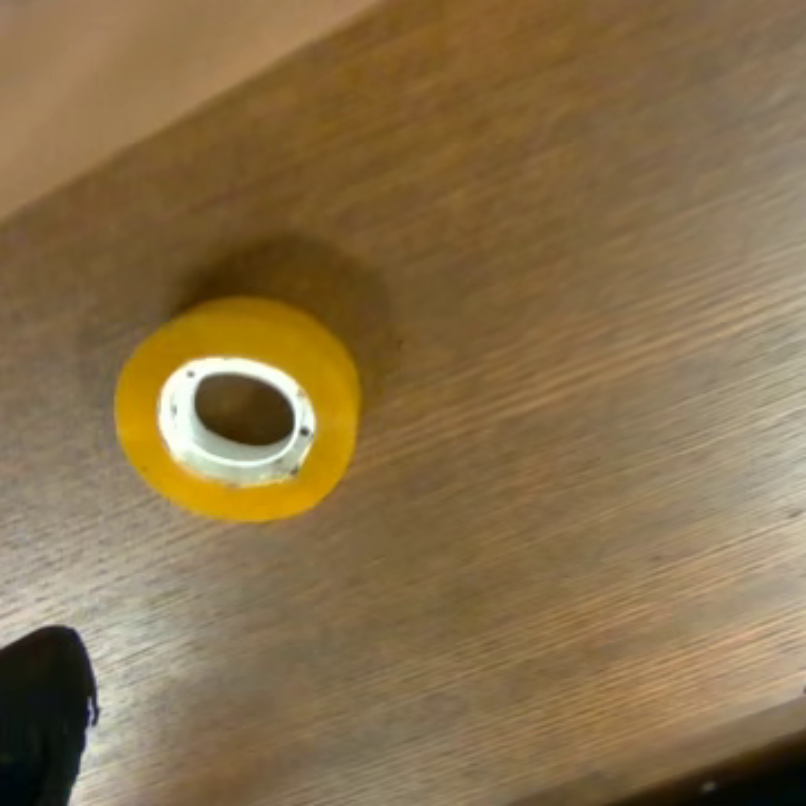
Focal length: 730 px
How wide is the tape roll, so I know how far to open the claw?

5.7 cm

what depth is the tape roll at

16.9 cm

